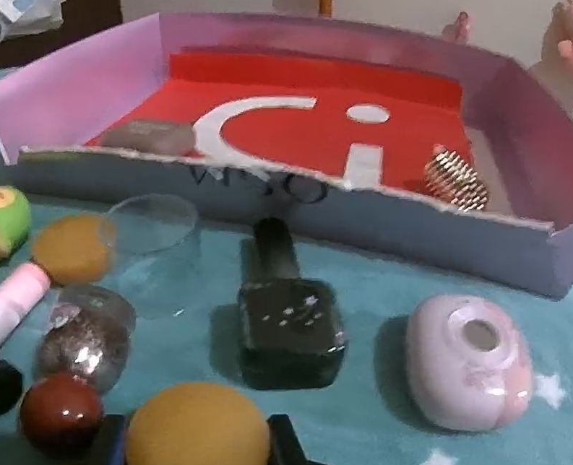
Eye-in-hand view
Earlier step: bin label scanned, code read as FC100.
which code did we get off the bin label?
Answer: The bin label code was FC100.
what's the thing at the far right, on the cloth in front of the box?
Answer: It's a rounded, pale pink and white object with a round recess on it.
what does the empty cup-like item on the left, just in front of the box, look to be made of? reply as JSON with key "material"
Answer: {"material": "clear plastic or glass"}
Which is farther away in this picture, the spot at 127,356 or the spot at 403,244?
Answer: spot at 403,244
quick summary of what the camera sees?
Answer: A shallow open box with a red and white lining sits on a blue-green star-patterned cloth, with various small objects in front of it and a couple inside.
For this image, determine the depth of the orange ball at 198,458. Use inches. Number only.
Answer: 3.8
